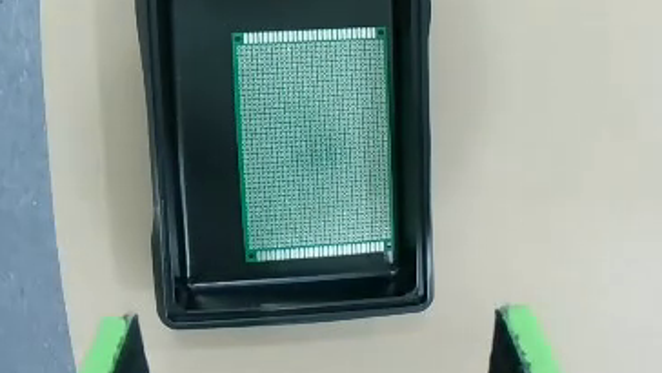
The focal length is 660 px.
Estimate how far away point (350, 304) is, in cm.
32.4
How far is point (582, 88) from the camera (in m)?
0.359
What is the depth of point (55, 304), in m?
1.186
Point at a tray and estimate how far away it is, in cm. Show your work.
Position in the image: (200, 141)
Edge pixels: (150, 133), (428, 121)
Apparent size = √((428 - 150)² + (133 - 121)²) = 278 px
Physical size ≈ 13.2 cm
Depth = focal length · physical size / apparent size = 660 · 13.2 / 278 = 31.3 cm
